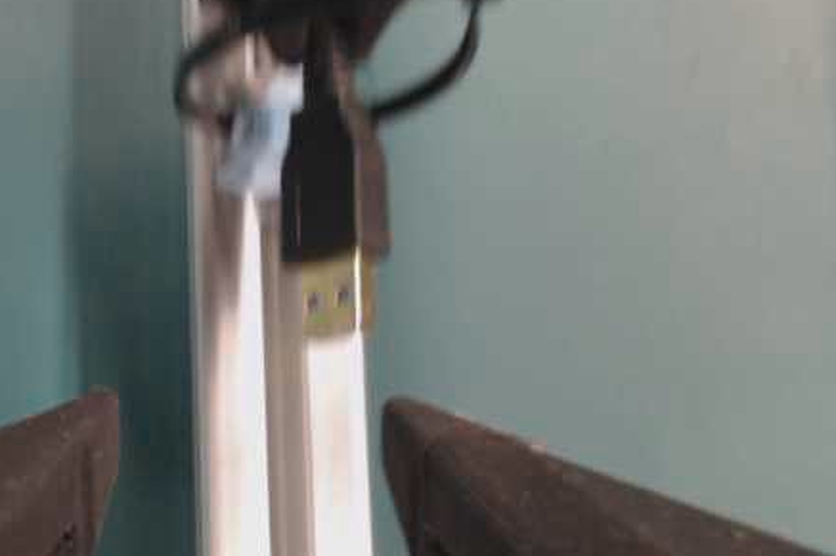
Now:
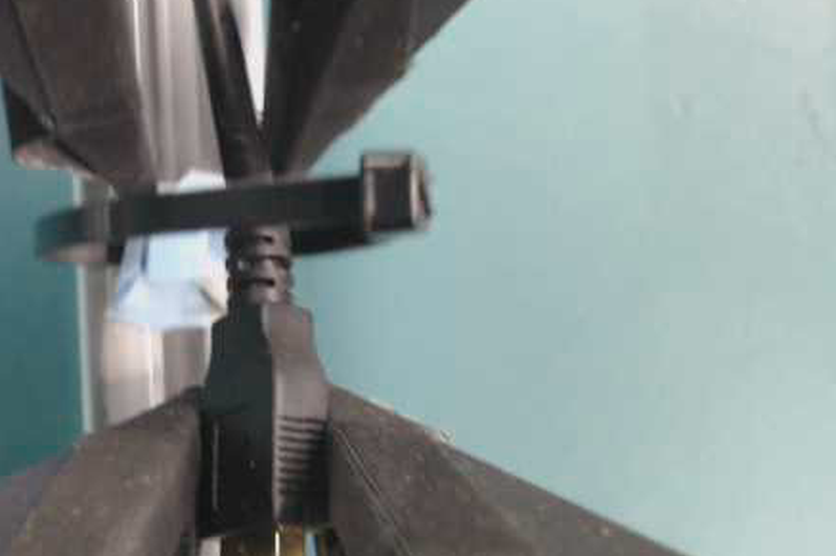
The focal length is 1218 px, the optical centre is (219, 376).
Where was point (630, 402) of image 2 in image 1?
[658, 301]
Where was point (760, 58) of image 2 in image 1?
[758, 17]
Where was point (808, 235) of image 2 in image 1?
[807, 165]
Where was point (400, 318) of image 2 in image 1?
[456, 222]
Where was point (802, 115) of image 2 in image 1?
[796, 65]
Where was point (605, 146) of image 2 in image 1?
[629, 85]
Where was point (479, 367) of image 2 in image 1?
[525, 267]
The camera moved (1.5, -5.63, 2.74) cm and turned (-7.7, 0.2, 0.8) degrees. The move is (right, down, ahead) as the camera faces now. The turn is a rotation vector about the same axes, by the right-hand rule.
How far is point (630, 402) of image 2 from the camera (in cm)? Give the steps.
Match in image 1: (658, 301)
Lens distortion: small
Corrected for the turn = (658, 301) rotated by (7.7, -0.2, -0.8) degrees = (659, 128)
Shift in y = 128 - 402 = -274 px
Pixels from centre = 128 - 376 = -248 px
Depth = (focal length * move down - pixels from centre * move ahead) / shift = (1218 * (-5.63) - (-248) * 2.74) / (-274) = (-6857.34 - (-679.52)) / (-274) = -6177.82 / (-274) = 22.5 cm
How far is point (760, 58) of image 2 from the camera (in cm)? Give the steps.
Match in image 1: (758, 17)
Lens distortion: small
Corrected for the turn = (758, 17) rotated by (7.7, -0.2, -0.8) degrees = (774, -177)
Shift in y = -177 - 58 = -235 px
Pixels from centre = -177 - 376 = -553 px
Depth = (focal length * move down - pixels from centre * move ahead) / shift = (1218 * (-5.63) - (-553) * 2.74) / (-235) = (-6857.34 - (-1515.22)) / (-235) = -5342.12 / (-235) = 22.7 cm
